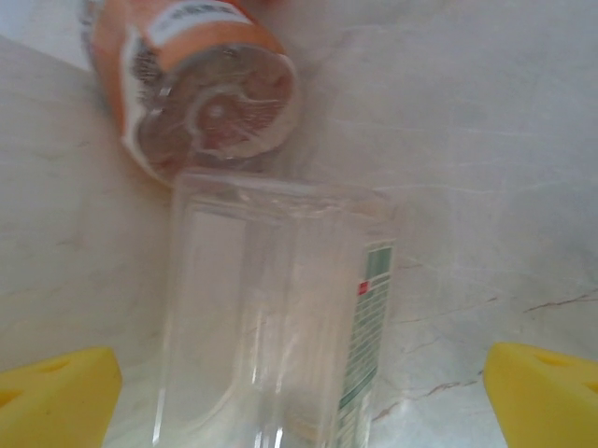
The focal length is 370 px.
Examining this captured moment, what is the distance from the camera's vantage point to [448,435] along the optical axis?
0.374 ft

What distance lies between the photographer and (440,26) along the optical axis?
116 mm

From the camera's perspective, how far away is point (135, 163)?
0.427ft

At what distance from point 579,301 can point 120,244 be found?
0.135 meters

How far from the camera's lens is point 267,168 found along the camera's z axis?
146 mm

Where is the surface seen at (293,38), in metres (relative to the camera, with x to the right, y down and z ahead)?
(0.000, -0.076, 0.148)

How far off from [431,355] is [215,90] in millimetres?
106

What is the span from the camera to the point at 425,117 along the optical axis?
11.9 cm

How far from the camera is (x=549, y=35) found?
101 mm

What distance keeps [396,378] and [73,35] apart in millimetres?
286

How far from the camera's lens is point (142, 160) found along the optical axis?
0.113 metres

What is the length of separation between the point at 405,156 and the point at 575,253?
0.055 m

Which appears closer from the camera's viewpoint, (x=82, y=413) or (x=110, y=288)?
(x=82, y=413)

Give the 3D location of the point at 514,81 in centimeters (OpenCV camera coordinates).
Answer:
(6.4, -4.2, 10.5)

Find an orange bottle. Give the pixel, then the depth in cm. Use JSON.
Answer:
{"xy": [209, 103], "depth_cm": 10.9}

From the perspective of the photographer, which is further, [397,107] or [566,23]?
[397,107]

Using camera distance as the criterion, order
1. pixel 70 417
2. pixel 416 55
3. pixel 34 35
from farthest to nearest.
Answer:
pixel 34 35
pixel 416 55
pixel 70 417

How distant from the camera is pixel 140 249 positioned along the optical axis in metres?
0.124

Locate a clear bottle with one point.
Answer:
(271,308)
